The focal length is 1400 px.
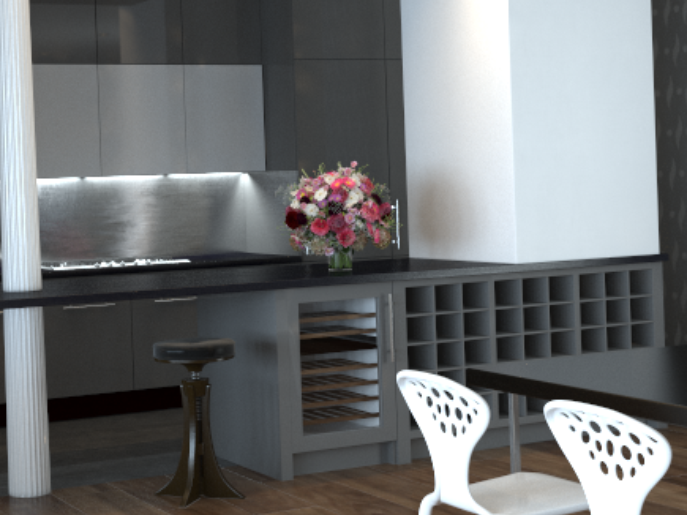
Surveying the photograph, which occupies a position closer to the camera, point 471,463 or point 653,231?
point 471,463

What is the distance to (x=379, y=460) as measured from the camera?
6.93m

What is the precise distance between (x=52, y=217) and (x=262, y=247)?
146cm

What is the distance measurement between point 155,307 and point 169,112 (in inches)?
52.4

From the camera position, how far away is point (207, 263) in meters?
8.76

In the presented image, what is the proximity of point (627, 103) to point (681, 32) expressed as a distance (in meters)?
1.36

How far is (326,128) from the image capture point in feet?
30.1

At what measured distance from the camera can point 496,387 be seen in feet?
15.6

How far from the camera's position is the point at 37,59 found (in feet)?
28.2

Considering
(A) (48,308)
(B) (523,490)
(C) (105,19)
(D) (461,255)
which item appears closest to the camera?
(B) (523,490)

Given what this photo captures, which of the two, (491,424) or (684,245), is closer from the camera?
(491,424)

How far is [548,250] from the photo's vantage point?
7.26 metres

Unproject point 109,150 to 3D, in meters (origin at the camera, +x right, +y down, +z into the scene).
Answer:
(-1.49, -0.68, 8.86)

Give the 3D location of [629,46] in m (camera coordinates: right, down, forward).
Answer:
(1.50, -1.11, 7.49)

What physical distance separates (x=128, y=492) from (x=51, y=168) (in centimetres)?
292

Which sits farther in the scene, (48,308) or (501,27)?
(48,308)

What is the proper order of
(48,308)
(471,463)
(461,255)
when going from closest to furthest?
(471,463) → (461,255) → (48,308)

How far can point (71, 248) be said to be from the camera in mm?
9138

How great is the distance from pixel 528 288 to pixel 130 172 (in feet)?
9.35

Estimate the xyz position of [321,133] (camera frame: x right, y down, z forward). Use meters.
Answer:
(-0.15, -0.81, 9.16)

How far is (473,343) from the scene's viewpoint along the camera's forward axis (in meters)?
7.28

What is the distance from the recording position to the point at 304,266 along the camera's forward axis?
752cm

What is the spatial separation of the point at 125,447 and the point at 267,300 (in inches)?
56.8
